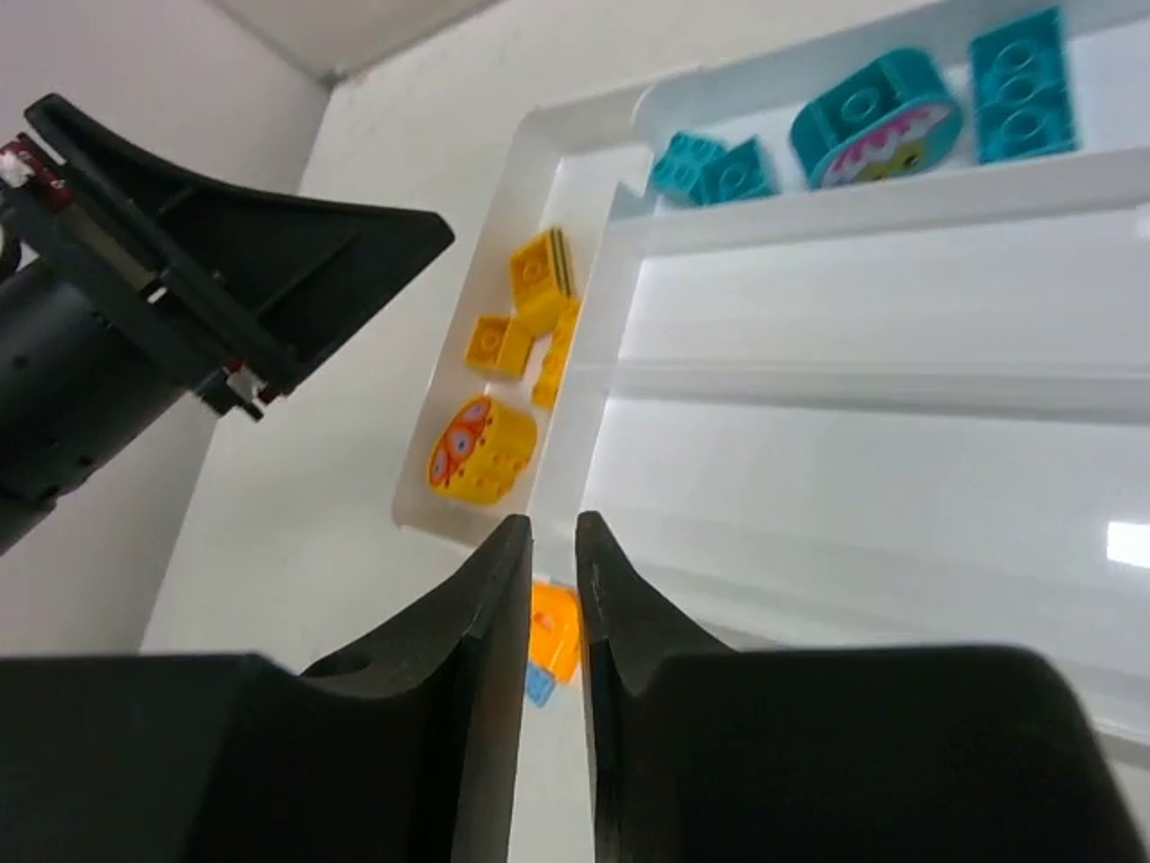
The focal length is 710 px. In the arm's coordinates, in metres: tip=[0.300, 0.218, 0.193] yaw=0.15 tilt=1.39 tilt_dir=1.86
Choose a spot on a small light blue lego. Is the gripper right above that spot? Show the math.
Small light blue lego: pixel (1025, 112)
Spot straight below the gripper: (843, 642)
Error right in the image ≈ 0.111 m
Error up in the image ≈ 0.171 m
Image right, in the arm's axes = (cos(yaw), sin(yaw)) = (cos(0.15), sin(0.15)) = (0.989, 0.149)
Image up, in the arm's axes = (-sin(yaw), cos(yaw)) = (-0.149, 0.989)
Move = error right × image right + error up × image up = 0.111 × (0.989, 0.149) + 0.171 × (-0.149, 0.989) = (0.084, 0.186) m
New position = tip + move = (0.300, 0.218) + (0.084, 0.186) = (0.384, 0.404) m
Distance to move = √(0.084² + 0.186²) = 0.204 m
Lined up (within 0.02 m)? 0.204 ≥ 0.02, so no
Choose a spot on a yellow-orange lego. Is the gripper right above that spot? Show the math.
Yellow-orange lego: pixel (486, 448)
Spot straight below the gripper: (843, 642)
Error right in the image ≈ -0.158 m
Error up in the image ≈ 0.116 m
Image right, in the arm's axes = (cos(yaw), sin(yaw)) = (cos(0.15), sin(0.15)) = (0.989, 0.149)
Image up, in the arm's axes = (-sin(yaw), cos(yaw)) = (-0.149, 0.989)
Move = error right × image right + error up × image up = -0.158 × (0.989, 0.149) + 0.116 × (-0.149, 0.989) = (-0.174, 0.091) m
New position = tip + move = (0.300, 0.218) + (-0.174, 0.091) = (0.126, 0.309) m
Distance to move = √((-0.174)² + 0.091²) = 0.196 m
Lined up (within 0.02 m)? 0.196 ≥ 0.02, so no
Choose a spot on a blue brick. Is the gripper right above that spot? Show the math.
Blue brick: pixel (741, 175)
Spot straight below the gripper: (843, 642)
Error right in the image ≈ 0.000 m
Error up in the image ≈ 0.215 m
Image right, in the arm's axes = (cos(yaw), sin(yaw)) = (cos(0.15), sin(0.15)) = (0.989, 0.149)
Image up, in the arm's axes = (-sin(yaw), cos(yaw)) = (-0.149, 0.989)
Move = error right × image right + error up × image up = 0.000 × (0.989, 0.149) + 0.215 × (-0.149, 0.989) = (-0.032, 0.213) m
New position = tip + move = (0.300, 0.218) + (-0.032, 0.213) = (0.268, 0.431) m
Distance to move = √((-0.032)² + 0.213²) = 0.215 m
Lined up (within 0.02 m)? 0.215 ≥ 0.02, so no
